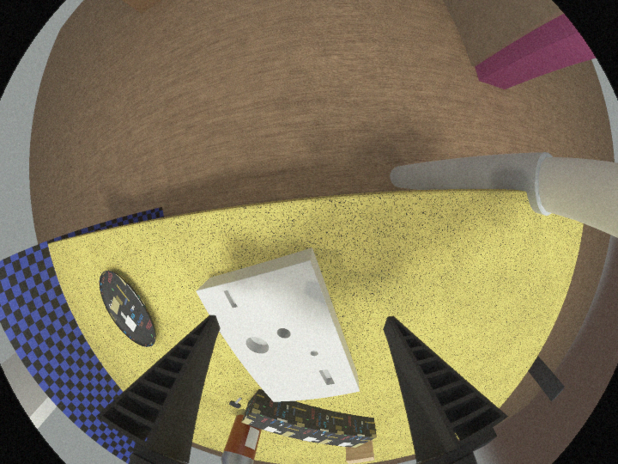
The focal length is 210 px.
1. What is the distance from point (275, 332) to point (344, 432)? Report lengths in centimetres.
26.6
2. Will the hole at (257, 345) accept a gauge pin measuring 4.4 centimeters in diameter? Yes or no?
No.
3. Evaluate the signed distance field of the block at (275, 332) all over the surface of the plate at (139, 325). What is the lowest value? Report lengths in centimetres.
14.5
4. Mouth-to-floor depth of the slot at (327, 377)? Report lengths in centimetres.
1.2
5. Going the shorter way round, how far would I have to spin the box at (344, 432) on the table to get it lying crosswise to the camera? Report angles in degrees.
27
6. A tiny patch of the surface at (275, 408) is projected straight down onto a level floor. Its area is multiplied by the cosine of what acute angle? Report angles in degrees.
90
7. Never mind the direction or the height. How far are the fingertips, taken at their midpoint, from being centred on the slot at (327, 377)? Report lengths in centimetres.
13.9
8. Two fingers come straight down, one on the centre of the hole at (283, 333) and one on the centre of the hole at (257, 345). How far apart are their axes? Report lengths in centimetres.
3.9
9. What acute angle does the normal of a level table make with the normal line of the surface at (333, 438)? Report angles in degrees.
0
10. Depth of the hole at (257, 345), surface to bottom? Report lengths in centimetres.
1.5
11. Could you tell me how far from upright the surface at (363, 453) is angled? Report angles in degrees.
1
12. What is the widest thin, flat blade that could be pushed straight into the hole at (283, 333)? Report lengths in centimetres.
1.5
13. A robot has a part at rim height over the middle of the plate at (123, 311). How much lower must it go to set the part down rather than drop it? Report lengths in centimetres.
1.2
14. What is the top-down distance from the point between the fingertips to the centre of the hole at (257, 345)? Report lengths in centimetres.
10.3
